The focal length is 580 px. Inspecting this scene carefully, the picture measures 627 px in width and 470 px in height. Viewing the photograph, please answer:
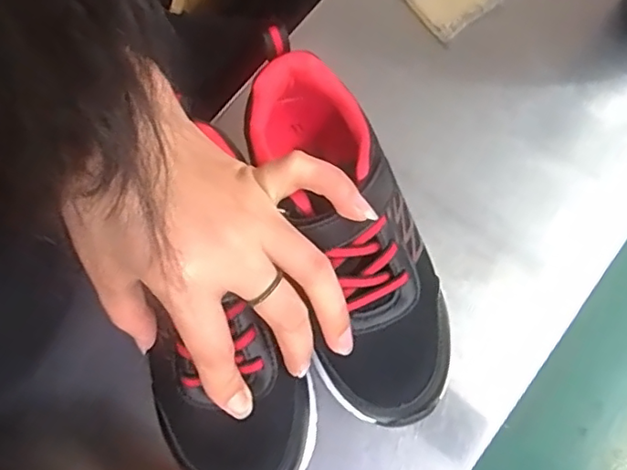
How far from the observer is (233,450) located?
27.8 cm

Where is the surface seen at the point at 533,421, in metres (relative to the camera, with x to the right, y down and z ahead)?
(0.131, 0.111, 0.340)

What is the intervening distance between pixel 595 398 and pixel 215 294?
241 millimetres

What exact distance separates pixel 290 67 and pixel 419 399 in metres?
0.18

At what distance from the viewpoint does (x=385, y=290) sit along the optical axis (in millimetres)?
283

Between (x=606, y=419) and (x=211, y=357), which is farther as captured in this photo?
(x=606, y=419)

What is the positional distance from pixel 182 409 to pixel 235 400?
0.03 meters

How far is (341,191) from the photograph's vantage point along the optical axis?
0.25 metres

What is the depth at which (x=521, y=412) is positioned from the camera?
34.1 cm

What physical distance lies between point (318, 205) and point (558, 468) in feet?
0.71

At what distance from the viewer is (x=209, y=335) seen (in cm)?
24.7

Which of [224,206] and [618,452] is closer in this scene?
[224,206]

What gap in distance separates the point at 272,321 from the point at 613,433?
0.740 feet

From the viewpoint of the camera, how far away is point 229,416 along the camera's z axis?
28.0 centimetres

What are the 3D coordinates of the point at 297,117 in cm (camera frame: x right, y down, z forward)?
(-0.9, -6.8, 33.5)

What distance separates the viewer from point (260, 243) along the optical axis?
0.809 feet

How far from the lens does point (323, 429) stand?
0.32 meters

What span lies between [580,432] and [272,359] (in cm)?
19.4

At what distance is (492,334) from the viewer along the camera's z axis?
0.33m

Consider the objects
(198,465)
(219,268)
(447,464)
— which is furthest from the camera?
(447,464)

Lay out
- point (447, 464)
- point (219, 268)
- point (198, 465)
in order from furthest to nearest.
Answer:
point (447, 464)
point (198, 465)
point (219, 268)

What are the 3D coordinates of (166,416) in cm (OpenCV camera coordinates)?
(-7.1, 8.8, 28.9)

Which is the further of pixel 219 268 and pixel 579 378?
pixel 579 378
